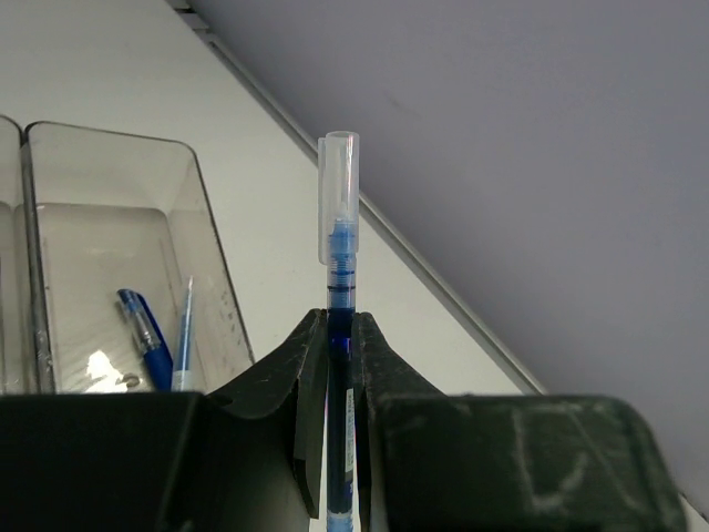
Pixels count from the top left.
Q1. Where along the depth axis is the point at [370, 64], counting from the camera? A rough figure will do.
A1. Around 409 millimeters.

Q2. Please tell me whether the point at [281, 323] or the point at [337, 297] is farther from the camera.
A2. The point at [281, 323], it's more distant.

Q3. Given the point at [65, 171] and the point at [321, 286], return the one farther from the camera.
A3. The point at [321, 286] is more distant.

Q4. From this vantage point, how far off is the point at [609, 105]? A rough figure will do.
A4. Somewhere near 329 millimeters.

Q5. How far does the point at [386, 180] lie from the point of view of this shot? A rough figure will do.
A5. Depth: 452 millimeters.

Q6. Measure the straight-line distance from the point at [281, 323] to the point at [609, 105]. A rough figure will do.
A6. I'd say 295 millimeters.

